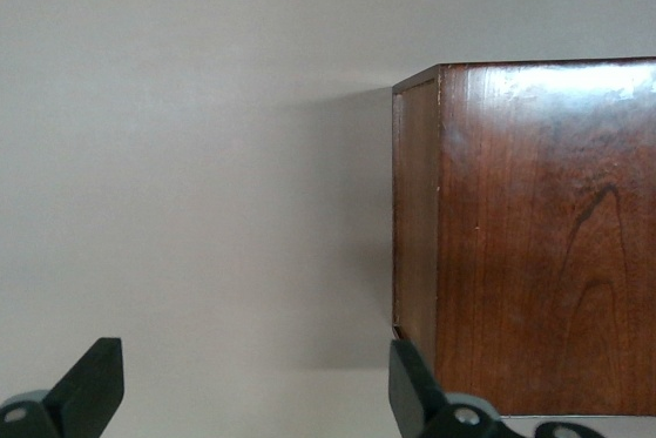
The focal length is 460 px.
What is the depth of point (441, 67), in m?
0.409
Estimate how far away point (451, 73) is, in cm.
40.8
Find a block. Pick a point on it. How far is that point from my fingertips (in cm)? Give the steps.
Where the fingertips would meet: at (255, 363), depth ≈ 16.4 cm
Block: at (523, 172), depth ≈ 41.7 cm
Forward = object depth - fingertip depth = 41.7 - 16.4 = 25.3 cm
Right of the fingertips ≈ 23.1 cm
Down from the fingertips ≈ -8.0 cm
Total distance = sqrt(forward^2 + right^2 + down^2) = sqrt(25.3^2 + 23.1^2 + (-8.0)^2) = 35.2 cm
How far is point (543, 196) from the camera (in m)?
0.419
